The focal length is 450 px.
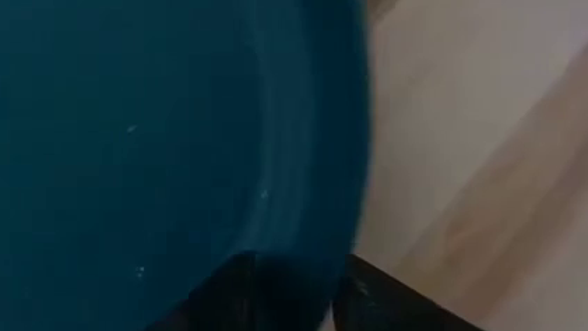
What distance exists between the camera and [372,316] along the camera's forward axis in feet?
0.254

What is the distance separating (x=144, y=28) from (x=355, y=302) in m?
0.080

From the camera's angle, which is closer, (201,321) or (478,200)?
(201,321)

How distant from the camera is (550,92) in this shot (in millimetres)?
119

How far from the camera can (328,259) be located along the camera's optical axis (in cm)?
9.8

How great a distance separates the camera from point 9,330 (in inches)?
4.42

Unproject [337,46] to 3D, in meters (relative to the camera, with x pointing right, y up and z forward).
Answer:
(0.009, 0.026, 0.103)

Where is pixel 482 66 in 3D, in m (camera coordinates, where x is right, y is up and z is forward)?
(0.047, 0.025, 0.119)

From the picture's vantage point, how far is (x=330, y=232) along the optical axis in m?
0.100

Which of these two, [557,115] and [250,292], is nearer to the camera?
[250,292]

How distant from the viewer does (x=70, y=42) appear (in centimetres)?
10.9

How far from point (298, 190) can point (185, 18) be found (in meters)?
0.049

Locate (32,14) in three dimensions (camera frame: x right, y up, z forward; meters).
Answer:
(-0.064, 0.037, 0.108)

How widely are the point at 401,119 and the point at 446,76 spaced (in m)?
0.015

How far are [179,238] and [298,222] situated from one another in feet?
0.103

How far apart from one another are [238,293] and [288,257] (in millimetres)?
27

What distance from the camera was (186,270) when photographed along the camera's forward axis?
112 mm

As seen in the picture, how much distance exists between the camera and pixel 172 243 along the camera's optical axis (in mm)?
113

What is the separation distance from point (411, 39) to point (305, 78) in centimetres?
3.1

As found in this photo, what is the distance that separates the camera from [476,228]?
118 mm
